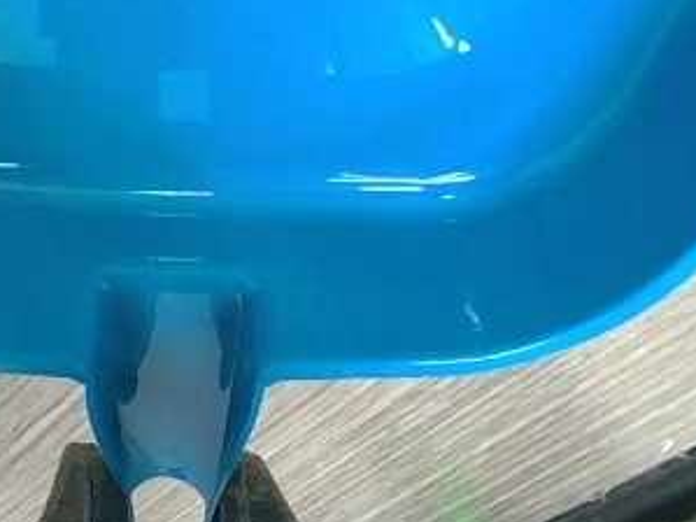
Q: Please estimate how far the point at (54,355) lies from the point at (424,154). Report lengths in centimeters. Just the number.
A: 5.1
Q: depth of the dustpan at (196,24)
Report lengths in centimeters. Just the number.
A: 10.5
Q: distance from the dustpan at (196,24) to the point at (538,203)? Report lengths in centimeters. Just the number.
A: 4.5
Q: camera to the point at (54,355) distance pls
Report lengths in centimeters. Just the number.
A: 9.7
